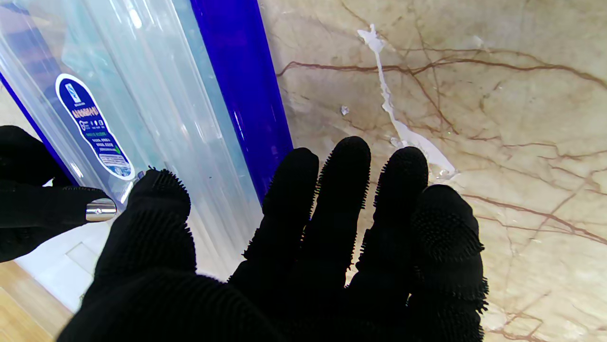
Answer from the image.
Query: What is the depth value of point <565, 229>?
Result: 114 mm
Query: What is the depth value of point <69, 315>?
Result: 371 mm
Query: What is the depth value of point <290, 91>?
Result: 149 mm
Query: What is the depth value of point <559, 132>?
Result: 98 mm
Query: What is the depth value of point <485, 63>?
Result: 99 mm
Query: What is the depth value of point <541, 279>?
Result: 132 mm
